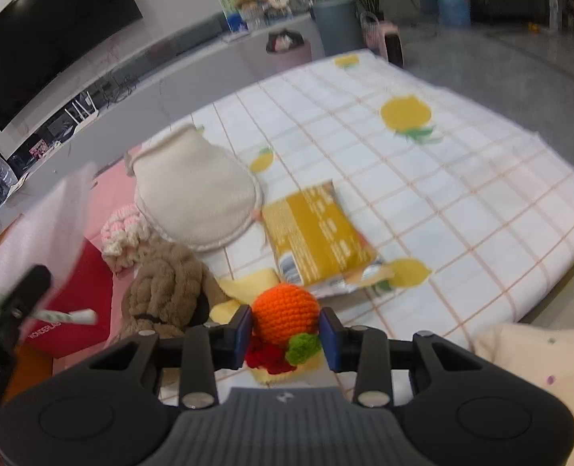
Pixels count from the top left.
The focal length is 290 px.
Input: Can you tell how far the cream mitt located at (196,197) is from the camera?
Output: 11.5 inches or so.
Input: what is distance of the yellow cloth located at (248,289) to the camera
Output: I'd say 9.7 inches.
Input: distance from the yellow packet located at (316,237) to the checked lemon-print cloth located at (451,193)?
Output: I'd say 5.7 inches.
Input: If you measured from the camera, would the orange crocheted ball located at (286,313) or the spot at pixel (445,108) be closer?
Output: Should be the orange crocheted ball located at (286,313).
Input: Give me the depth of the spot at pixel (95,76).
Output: The depth is 53.0 inches.
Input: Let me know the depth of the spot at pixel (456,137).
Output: About 12.0 inches.
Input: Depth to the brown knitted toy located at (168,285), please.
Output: 8.9 inches or so.
